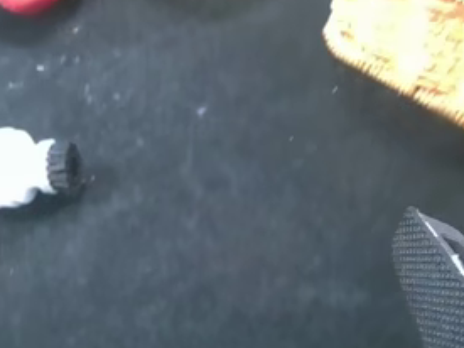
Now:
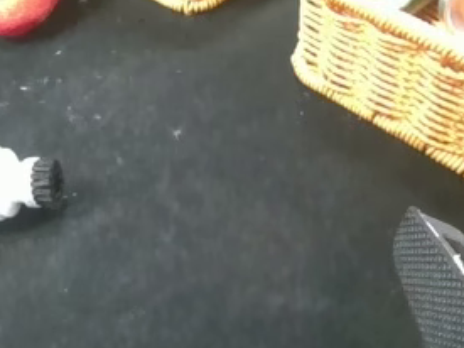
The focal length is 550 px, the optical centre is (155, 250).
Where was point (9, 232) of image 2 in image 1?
[25, 219]
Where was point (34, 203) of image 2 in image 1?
[50, 189]
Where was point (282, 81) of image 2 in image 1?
[314, 55]
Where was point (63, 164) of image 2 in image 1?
[80, 147]
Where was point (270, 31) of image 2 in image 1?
[301, 1]
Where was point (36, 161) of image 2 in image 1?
[52, 144]
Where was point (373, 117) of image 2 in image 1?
[415, 92]
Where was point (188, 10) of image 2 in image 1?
out of view
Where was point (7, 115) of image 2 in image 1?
[23, 96]
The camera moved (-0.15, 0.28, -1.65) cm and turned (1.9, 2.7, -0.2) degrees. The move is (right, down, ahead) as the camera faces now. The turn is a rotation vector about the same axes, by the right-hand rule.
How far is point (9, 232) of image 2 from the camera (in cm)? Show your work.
Same point in image 1: (25, 219)
Lens distortion: small
With the camera's turn undone = (25, 219) rotated by (-1.9, -2.7, 0.2) degrees = (-2, 236)
Disparity in x = -2 − 9 = -11 px
Pixels from centre = -2 − 155 = -157 px
Depth = (focal length × move right − pixels from centre × move ahead) / disparity = (550 × (-0.15) − (-157) × (-1.65)) / (-11) = (-82.5 − 259.05) / (-11) = -341.55 / (-11) = 31.1 cm
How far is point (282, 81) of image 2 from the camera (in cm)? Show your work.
Same point in image 1: (314, 55)
Lens distortion: small
With the camera's turn undone = (314, 55) rotated by (-1.9, -2.7, 0.2) degrees = (285, 78)
Disparity in x = 285 − 282 = 3 px, too small to triangulate
Estimated depth ≈ 32.6 cm
